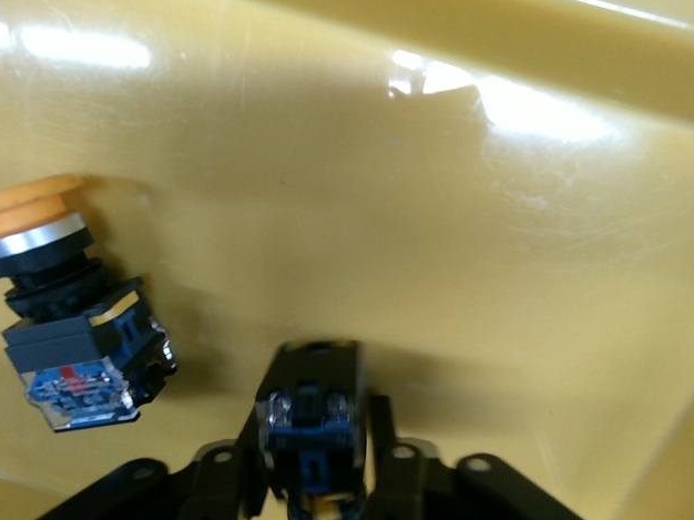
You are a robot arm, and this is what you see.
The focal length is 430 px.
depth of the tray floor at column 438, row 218 ~13.3 centimeters
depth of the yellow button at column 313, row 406 ~11.9 centimeters
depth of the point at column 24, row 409 ~18.1 centimeters
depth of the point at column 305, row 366 ~13.3 centimeters
